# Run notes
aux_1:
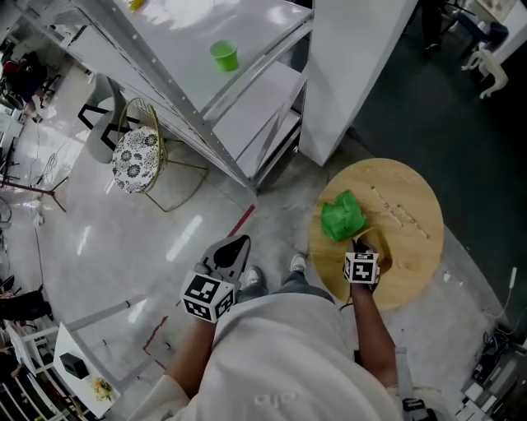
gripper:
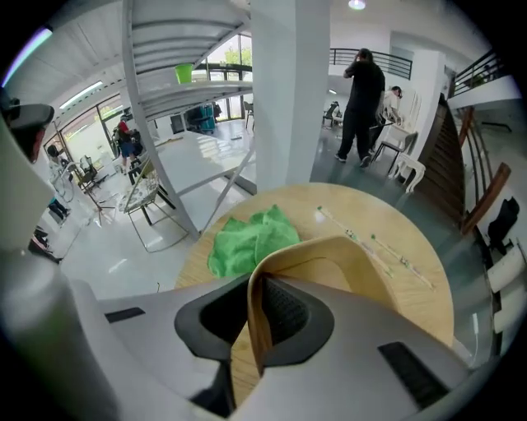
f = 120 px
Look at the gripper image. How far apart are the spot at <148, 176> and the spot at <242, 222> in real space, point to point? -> About 1.247 m apart.
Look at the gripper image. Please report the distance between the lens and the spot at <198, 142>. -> 1.063 m or so.
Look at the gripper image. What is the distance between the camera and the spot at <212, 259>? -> The depth is 0.187 m.
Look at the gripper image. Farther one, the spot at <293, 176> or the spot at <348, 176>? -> Farther: the spot at <348, 176>
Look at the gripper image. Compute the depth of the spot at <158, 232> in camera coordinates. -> Estimated at 1.079 m.
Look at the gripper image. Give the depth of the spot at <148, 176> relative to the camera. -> Its depth is about 0.897 m.
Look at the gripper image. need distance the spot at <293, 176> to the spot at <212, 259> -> Estimated: 0.525 m.
